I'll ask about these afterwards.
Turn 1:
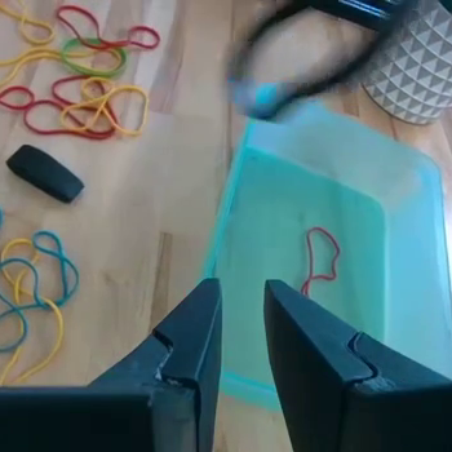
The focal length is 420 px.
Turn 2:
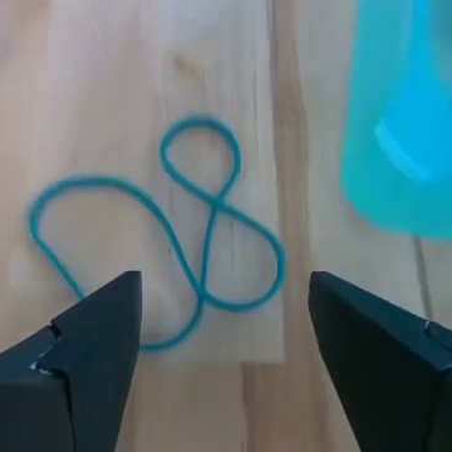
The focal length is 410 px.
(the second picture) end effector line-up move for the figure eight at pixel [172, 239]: 18 mm left / 5 mm up
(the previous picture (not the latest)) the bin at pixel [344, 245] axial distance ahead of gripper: 265 mm
